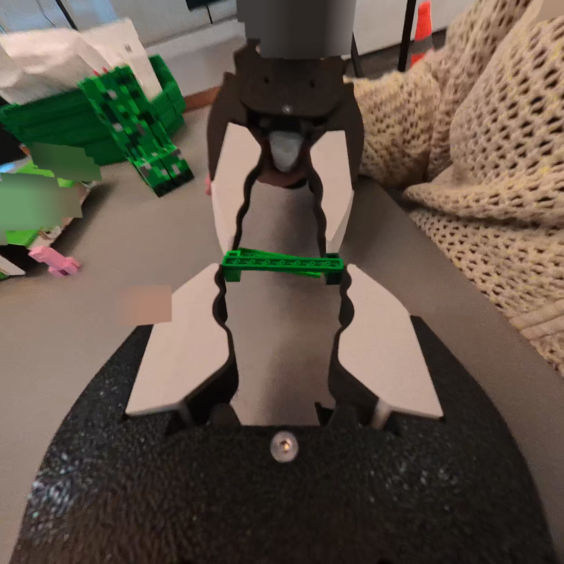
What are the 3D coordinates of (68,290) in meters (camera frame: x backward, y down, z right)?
(-0.276, 0.010, -0.250)

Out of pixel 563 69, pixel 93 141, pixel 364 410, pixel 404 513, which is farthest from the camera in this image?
pixel 93 141

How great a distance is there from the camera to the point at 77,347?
0.220m

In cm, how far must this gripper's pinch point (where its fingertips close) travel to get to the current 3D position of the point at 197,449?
10.6

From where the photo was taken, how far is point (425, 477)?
45mm

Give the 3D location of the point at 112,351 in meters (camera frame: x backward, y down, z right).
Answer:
(-0.209, 0.061, -0.149)

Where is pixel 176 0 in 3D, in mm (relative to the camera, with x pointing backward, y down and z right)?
(-2656, -3164, -1179)

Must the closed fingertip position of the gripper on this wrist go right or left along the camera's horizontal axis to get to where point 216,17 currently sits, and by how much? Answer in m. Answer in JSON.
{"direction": "left", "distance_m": 0.777}

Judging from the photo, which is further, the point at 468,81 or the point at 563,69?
the point at 468,81

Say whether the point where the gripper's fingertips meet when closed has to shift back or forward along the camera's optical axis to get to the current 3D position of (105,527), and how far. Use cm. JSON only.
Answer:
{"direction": "back", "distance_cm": 10.5}

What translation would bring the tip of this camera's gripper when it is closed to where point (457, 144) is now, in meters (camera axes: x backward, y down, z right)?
(-0.064, -0.112, 0.153)

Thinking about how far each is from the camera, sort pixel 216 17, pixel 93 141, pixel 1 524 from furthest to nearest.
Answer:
1. pixel 216 17
2. pixel 93 141
3. pixel 1 524

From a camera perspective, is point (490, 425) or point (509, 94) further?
point (509, 94)

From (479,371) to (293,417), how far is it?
117mm

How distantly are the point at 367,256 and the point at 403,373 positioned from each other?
162 mm

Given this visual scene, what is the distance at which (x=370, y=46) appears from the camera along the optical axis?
297.0 centimetres

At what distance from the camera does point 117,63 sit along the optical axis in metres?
0.414

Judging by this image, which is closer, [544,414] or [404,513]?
[404,513]

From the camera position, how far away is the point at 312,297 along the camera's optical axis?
201 millimetres

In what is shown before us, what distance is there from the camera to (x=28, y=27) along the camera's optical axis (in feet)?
8.392

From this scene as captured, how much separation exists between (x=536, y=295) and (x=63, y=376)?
1.159 ft

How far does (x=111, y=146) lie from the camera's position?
0.490m

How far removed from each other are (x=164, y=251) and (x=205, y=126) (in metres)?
0.431

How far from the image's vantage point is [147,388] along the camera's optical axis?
0.210ft

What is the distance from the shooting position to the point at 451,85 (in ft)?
0.786

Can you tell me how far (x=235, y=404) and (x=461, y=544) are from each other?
0.468 ft

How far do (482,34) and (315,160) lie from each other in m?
0.185
